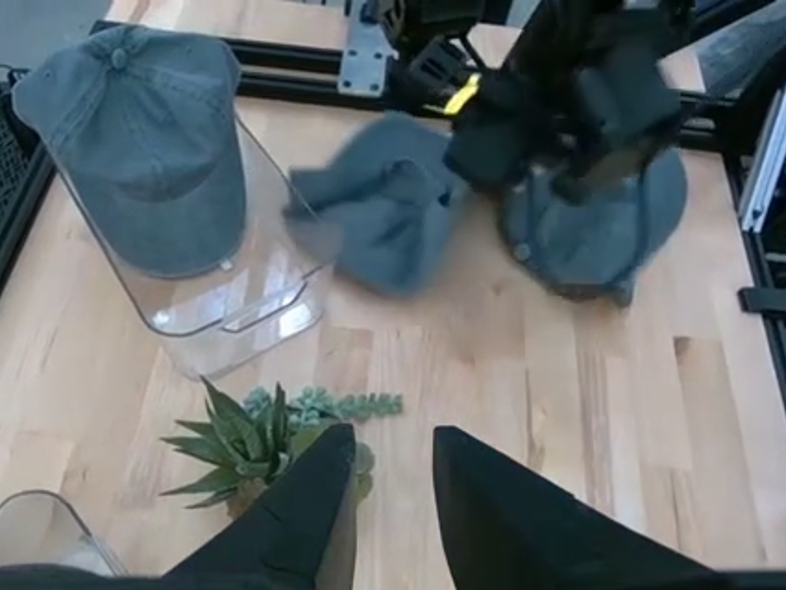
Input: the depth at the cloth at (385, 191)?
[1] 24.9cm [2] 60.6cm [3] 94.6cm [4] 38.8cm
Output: 2
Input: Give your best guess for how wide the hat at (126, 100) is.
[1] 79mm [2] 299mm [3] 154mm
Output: 3
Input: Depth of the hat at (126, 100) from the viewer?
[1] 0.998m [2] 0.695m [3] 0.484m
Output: 3
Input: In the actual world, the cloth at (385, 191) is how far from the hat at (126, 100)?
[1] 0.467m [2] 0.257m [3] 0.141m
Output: 2
